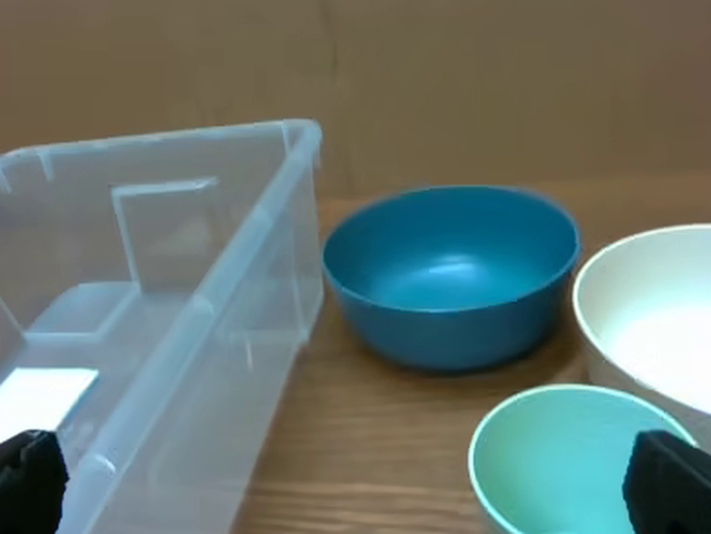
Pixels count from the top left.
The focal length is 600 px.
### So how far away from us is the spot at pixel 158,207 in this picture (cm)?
I'd say 50cm.

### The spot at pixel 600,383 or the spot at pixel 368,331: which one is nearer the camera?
Closer: the spot at pixel 600,383

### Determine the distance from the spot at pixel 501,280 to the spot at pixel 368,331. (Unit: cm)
That's roughly 13cm.

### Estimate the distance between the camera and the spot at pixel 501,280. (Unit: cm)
The depth is 45cm.

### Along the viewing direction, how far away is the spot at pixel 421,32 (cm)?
Around 55cm.

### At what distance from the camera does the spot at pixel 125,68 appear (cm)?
The depth is 60cm.

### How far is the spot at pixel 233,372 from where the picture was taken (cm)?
I'd estimate 29cm.

